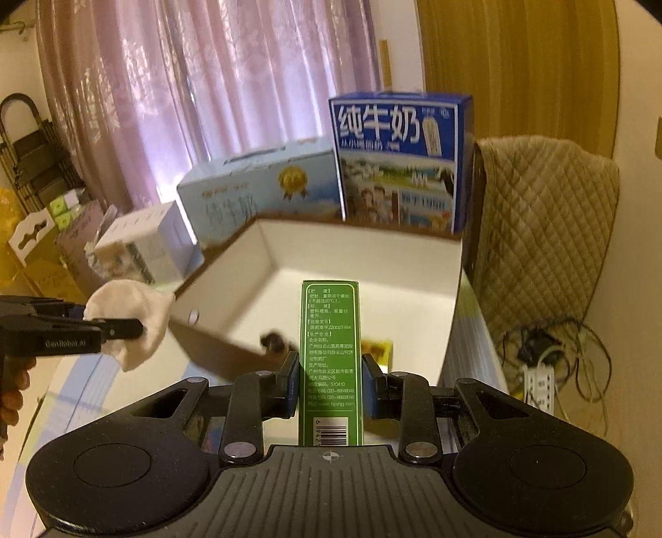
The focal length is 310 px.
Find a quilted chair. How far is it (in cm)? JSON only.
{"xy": [545, 231], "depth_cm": 55.1}
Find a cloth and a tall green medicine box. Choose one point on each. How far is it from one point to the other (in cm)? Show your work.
Cloth: at (153, 313), depth: about 25.7 cm
Tall green medicine box: at (331, 360), depth: about 13.0 cm
Gap across the image: about 16.7 cm
Depth gap = 25.7 - 13.0 = 12.7 cm
Distance = sqrt(gap across the image^2 + depth gap^2) = sqrt(16.7^2 + 12.7^2) = 21.0 cm
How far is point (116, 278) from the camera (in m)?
0.566
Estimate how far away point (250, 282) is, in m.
0.530
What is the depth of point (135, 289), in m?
0.256
